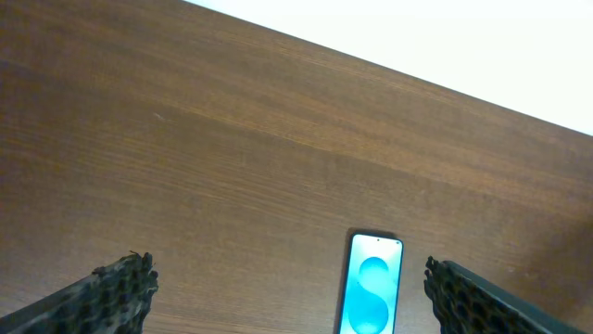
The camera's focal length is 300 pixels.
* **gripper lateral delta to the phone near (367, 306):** 9cm to the right
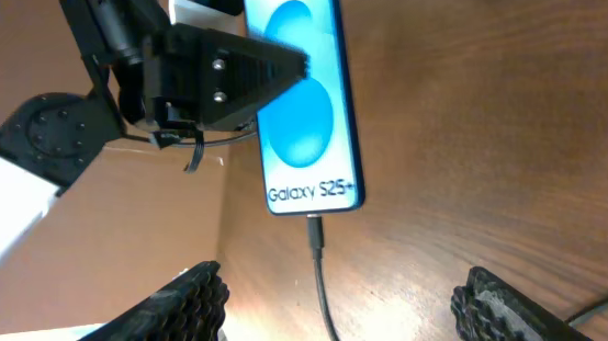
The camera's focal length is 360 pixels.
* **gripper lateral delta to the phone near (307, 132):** 2cm to the left
